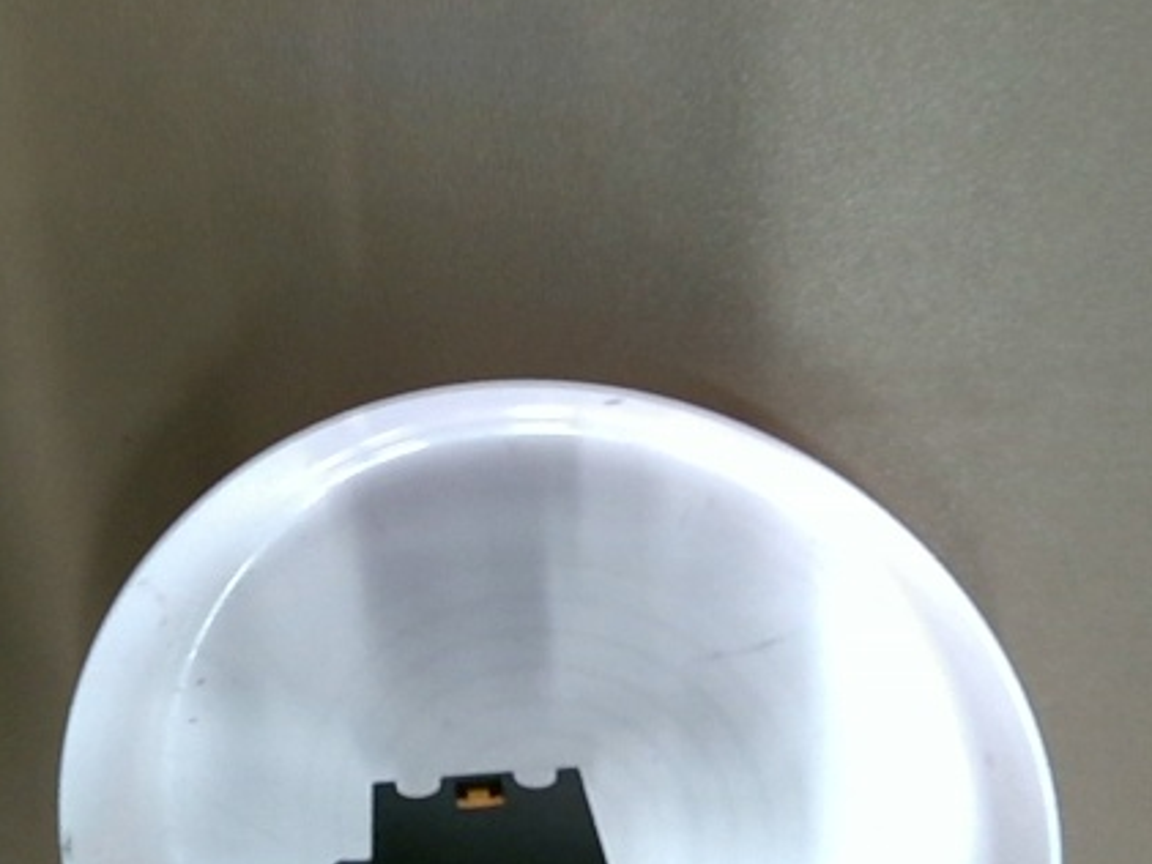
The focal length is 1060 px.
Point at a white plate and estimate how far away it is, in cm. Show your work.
Position in the image: (496, 575)
Opposite edges: (73, 706), (1031, 721)
Apparent size = √((1031 - 73)² + (721 - 706)²) = 958 px
True size ≈ 17.4 cm
Depth = focal length × true size / apparent size = 1060 × 17.4 / 958 = 19.3 cm
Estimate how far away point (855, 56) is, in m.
0.177
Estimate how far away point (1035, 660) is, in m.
0.196
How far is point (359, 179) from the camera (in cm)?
19.0
